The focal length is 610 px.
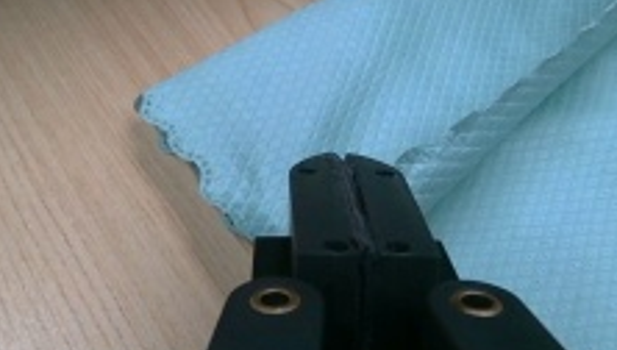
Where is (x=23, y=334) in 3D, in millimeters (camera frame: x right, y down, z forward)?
(-58, 32, 119)

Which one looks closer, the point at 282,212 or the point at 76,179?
the point at 282,212

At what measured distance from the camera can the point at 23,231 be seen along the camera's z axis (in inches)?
5.23

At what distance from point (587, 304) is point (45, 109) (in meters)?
0.13

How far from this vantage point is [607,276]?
0.12m

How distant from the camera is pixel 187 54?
0.17 metres

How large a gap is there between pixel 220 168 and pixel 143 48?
66 millimetres

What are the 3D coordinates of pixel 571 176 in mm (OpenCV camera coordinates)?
(58, 0, 135)

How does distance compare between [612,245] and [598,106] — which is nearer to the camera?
[612,245]

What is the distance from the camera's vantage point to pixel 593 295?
11.2 centimetres

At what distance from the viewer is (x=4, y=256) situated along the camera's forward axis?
0.13 m

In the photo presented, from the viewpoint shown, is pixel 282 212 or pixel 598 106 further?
pixel 598 106

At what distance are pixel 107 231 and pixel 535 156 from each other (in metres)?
0.10

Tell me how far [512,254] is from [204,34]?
0.10 meters

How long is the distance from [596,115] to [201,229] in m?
0.10

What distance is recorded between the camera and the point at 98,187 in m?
0.14

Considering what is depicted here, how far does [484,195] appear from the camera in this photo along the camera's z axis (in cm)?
12.9

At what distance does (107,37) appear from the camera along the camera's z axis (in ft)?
0.56

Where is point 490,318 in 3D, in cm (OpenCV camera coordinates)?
(2.1, 1.6, 6.9)

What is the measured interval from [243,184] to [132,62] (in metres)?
0.07

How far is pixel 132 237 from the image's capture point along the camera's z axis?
0.13 m
